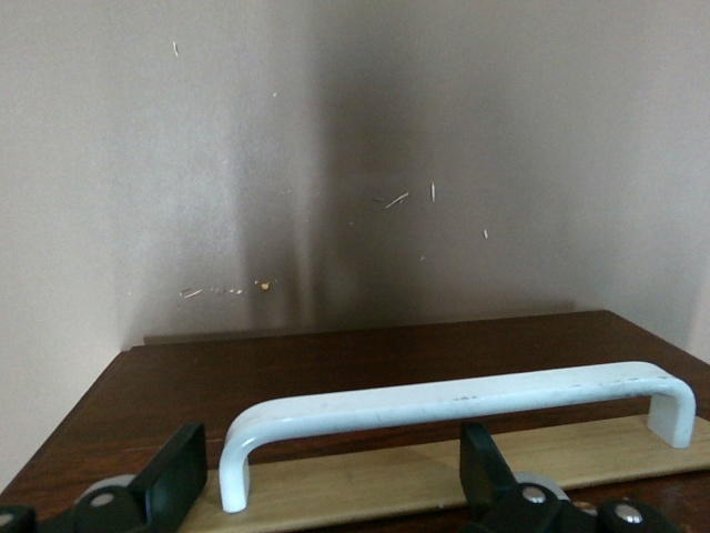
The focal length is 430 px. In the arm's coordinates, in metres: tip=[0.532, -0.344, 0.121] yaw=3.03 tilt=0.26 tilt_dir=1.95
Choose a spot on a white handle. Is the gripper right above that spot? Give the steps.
White handle: pixel (328, 413)
Spot straight below the gripper: (331, 434)
Error right in the picture ≈ -0.002 m
Error up in the picture ≈ 0.032 m
Picture right, in the arm's axes = (cos(yaw), sin(yaw)) = (cos(3.03), sin(3.03)) = (-0.994, 0.111)
Picture up, in the arm's axes = (-sin(yaw), cos(yaw)) = (-0.111, -0.994)
Move = error right · picture right + error up · picture up = -0.002 · (-0.994, 0.111) + 0.032 · (-0.111, -0.994) = (-0.002, -0.032) m
New position = tip + move = (0.532, -0.344) + (-0.002, -0.032) = (0.530, -0.376) m
Distance to move = √((-0.002)² + (-0.032)²) = 0.032 m
Lined up (within 0.02 m)? 0.032 ≥ 0.02, so no
